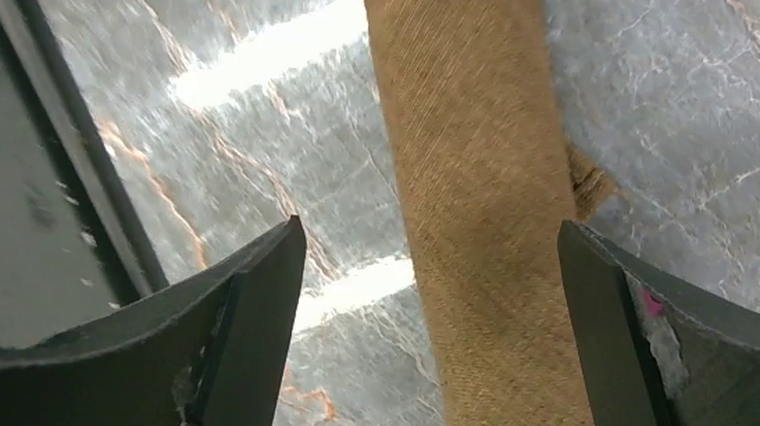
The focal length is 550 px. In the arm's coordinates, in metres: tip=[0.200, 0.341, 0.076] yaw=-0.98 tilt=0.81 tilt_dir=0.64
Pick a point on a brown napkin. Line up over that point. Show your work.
Brown napkin: pixel (488, 182)
Going straight down, the gripper lands at: (436, 217)
Offset right in the picture ≈ 0.017 m
Offset up in the picture ≈ 0.011 m
Picture right, in the arm's axes = (cos(yaw), sin(yaw)) = (cos(-0.98), sin(-0.98)) = (0.557, -0.830)
Picture up, in the arm's axes = (-sin(yaw), cos(yaw)) = (0.830, 0.557)
Move = offset right × picture right + offset up × picture up = 0.017 × (0.557, -0.830) + 0.011 × (0.830, 0.557) = (0.019, -0.008) m
Goal = tip + move = (0.200, 0.341) + (0.019, -0.008) = (0.219, 0.333) m
Length of the move = √(0.019² + (-0.008)²) = 0.021 m
Already lined up (within 0.02 m)? 0.021 ≥ 0.02, so no
